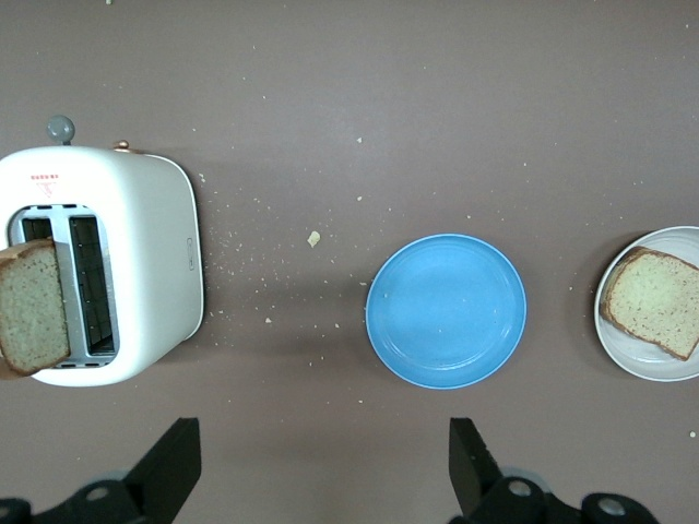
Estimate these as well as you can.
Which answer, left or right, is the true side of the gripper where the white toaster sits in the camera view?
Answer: left
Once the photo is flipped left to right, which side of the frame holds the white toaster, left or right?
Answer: right
